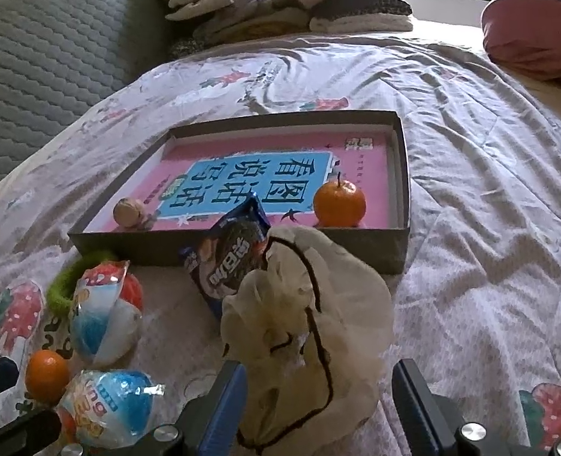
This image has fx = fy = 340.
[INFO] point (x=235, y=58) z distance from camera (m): 0.812
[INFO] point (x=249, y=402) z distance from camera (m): 0.146
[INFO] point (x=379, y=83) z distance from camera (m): 0.521
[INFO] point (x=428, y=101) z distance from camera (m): 0.446
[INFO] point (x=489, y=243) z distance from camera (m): 0.217
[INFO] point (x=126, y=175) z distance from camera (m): 0.366
